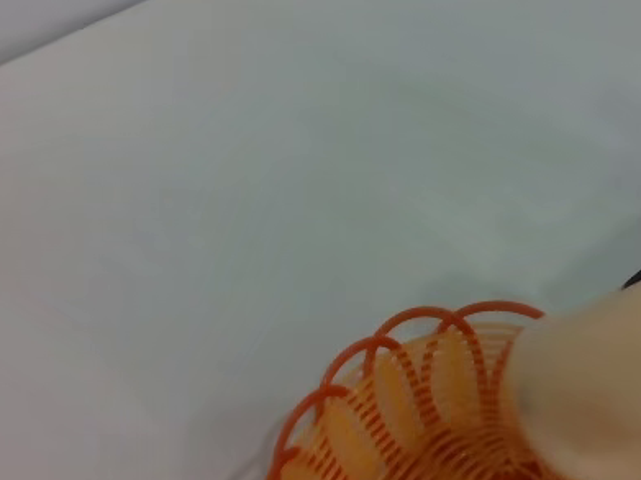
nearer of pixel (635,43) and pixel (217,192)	pixel (217,192)
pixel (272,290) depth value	0.41 meters
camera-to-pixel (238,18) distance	0.56 meters
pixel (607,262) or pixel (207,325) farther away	pixel (607,262)
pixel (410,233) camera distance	0.46 meters
